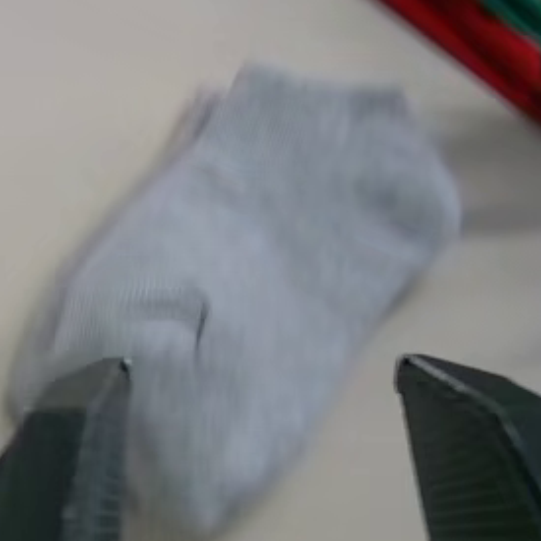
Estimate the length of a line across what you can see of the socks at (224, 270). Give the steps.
Actual size ~ 8.1 cm
Opposite edges: (122, 199), (355, 362)
Apparent size = sqrt((355 - 122)**2 + (362 - 199)**2) = 284 px
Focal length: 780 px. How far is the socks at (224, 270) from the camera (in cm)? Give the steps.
Depth = focal length * actual size / apparent size = 780 * 8.1 / 284 = 22.2 cm
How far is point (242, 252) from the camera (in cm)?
21.8
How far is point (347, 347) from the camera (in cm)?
22.1
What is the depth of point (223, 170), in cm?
23.7
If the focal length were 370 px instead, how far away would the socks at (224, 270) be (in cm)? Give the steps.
Depth = focal length * actual size / apparent size = 370 * 8.1 / 284 = 10.6 cm
